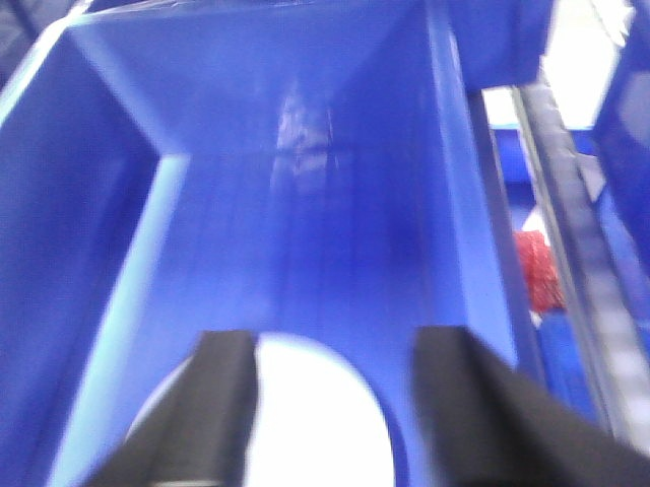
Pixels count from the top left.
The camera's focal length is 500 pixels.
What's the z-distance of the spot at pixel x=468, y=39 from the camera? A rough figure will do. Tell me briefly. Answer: It's roughly 49cm from the lens.
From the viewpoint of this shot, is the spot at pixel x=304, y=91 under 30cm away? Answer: no
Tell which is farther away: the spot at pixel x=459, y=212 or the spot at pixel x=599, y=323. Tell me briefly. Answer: I think the spot at pixel x=599, y=323.
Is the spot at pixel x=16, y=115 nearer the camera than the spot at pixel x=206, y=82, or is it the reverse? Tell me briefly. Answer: The closer one is the spot at pixel x=16, y=115.
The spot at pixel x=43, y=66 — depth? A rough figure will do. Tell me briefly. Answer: Close to 44cm.
